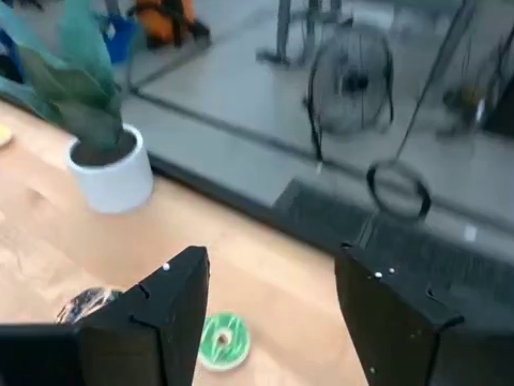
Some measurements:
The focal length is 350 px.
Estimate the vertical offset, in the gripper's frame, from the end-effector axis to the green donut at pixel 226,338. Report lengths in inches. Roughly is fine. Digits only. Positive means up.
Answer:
-7
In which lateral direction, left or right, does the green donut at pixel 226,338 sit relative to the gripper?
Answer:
left
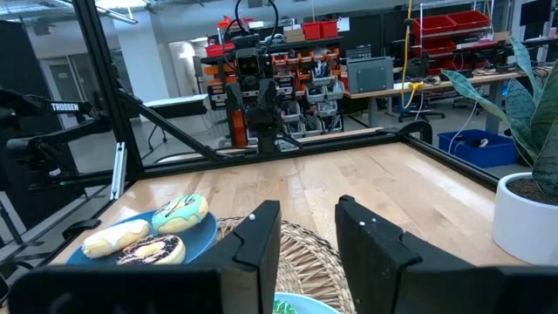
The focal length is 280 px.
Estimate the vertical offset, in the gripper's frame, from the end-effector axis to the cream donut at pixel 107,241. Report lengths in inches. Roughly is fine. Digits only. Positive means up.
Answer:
-7
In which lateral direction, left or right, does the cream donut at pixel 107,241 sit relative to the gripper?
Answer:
left
